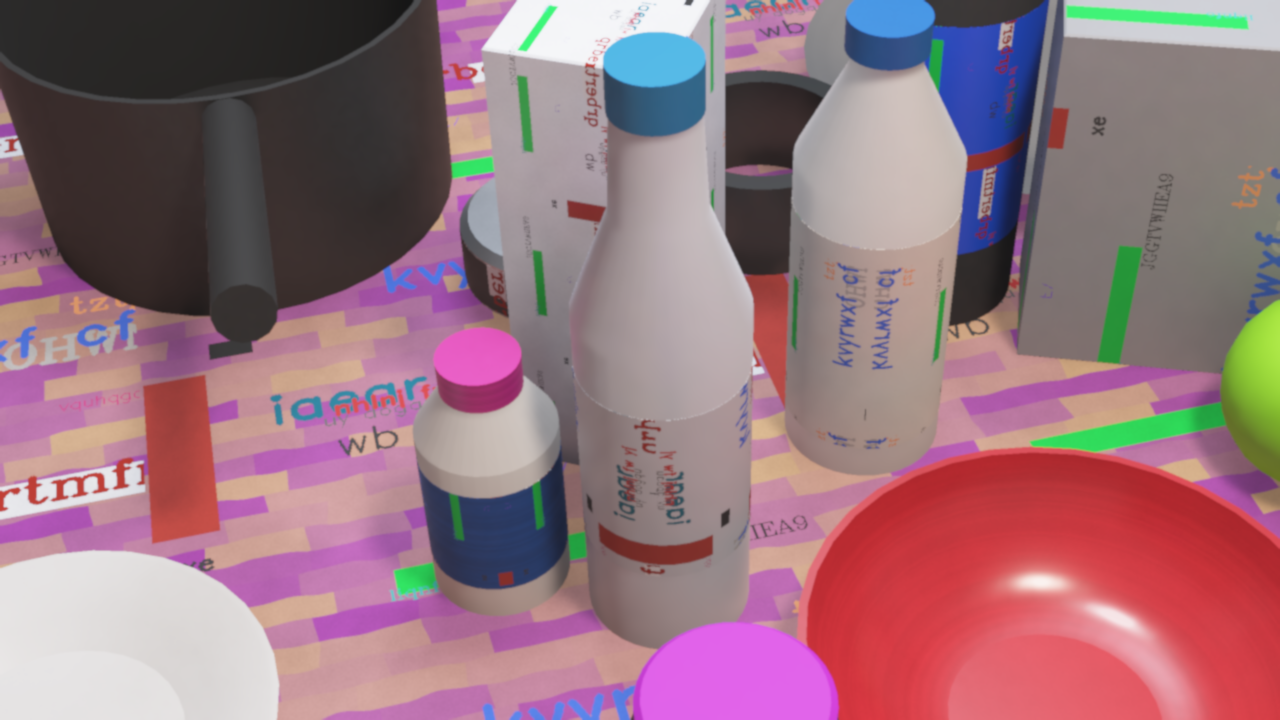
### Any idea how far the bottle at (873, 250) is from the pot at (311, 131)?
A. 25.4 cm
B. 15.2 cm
A

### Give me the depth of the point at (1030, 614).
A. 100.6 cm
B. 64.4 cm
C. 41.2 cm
B

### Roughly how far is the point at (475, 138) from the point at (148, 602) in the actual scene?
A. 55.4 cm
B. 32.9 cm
B

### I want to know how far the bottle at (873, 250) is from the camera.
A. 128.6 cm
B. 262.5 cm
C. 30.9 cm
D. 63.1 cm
D

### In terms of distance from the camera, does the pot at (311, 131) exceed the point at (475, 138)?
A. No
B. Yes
A

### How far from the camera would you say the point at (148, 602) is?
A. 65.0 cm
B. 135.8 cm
A

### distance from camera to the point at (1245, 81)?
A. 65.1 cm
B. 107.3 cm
A

